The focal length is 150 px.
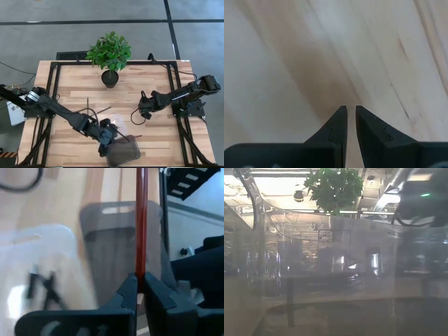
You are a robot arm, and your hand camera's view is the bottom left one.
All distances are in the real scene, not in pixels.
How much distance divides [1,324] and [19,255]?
0.105 m

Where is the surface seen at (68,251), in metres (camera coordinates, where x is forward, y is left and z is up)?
(0.281, 0.077, 0.000)

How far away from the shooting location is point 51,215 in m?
0.292

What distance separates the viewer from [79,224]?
0.981 ft

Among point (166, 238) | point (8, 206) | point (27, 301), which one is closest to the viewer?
point (27, 301)

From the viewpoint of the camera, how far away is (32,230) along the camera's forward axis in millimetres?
278

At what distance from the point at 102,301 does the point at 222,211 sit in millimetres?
1592

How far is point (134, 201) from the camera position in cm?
34.1

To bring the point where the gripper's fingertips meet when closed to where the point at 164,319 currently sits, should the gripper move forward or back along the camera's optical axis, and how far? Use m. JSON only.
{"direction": "back", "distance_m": 0.050}

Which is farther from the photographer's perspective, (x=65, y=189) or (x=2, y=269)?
(x=65, y=189)

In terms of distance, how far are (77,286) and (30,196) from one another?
0.618 ft

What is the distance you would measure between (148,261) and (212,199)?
57.27 inches

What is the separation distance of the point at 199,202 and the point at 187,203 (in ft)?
0.479

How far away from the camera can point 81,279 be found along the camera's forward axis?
27.4cm

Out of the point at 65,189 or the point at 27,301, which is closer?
the point at 27,301

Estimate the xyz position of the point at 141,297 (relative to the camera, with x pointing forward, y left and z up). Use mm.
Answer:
(93, -18, -28)

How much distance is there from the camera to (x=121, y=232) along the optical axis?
0.314 meters

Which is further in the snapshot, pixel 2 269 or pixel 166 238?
pixel 166 238

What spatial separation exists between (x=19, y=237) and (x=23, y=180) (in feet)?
0.370

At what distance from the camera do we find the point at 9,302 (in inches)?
9.57

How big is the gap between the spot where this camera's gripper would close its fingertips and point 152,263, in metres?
0.209

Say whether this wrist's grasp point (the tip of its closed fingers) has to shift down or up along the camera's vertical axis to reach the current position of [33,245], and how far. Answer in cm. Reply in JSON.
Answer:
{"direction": "up", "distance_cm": 3.1}

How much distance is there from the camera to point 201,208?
4.220 feet

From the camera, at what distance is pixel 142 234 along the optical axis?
96 millimetres

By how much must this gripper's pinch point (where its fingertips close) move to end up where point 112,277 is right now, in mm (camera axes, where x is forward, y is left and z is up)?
(179, 18, -27)

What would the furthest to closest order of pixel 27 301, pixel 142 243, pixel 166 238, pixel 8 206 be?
1. pixel 166 238
2. pixel 8 206
3. pixel 27 301
4. pixel 142 243

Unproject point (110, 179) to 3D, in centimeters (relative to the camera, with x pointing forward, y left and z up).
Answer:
(34.2, 0.3, 16.3)
